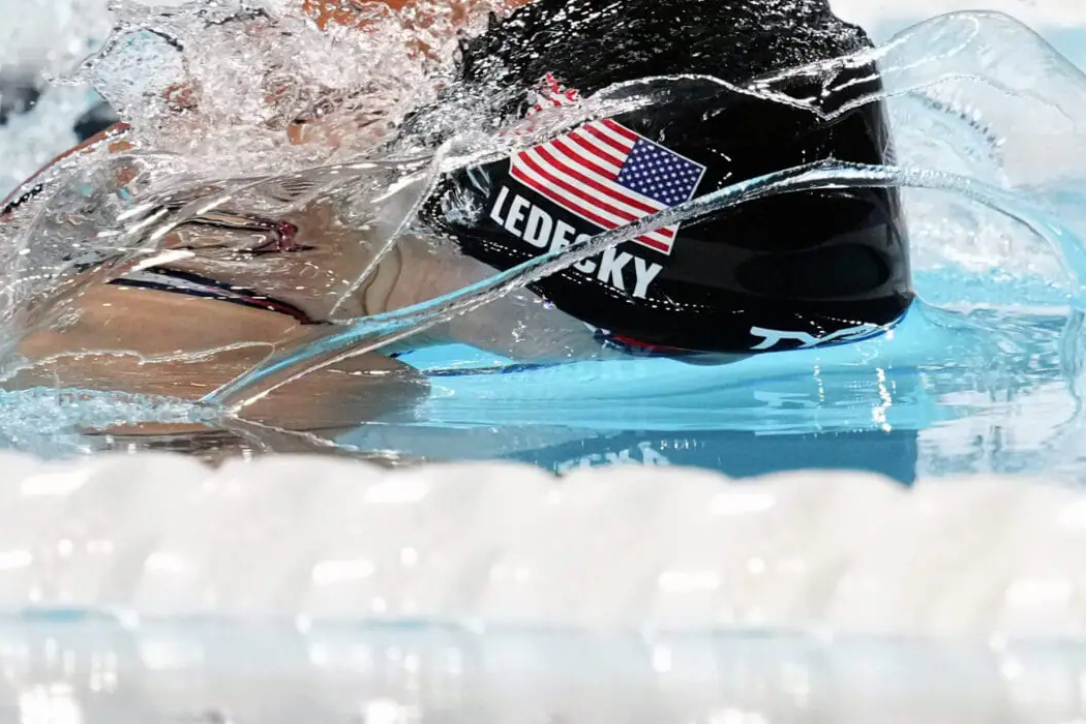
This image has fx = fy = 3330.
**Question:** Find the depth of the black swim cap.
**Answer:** 4.5 ft

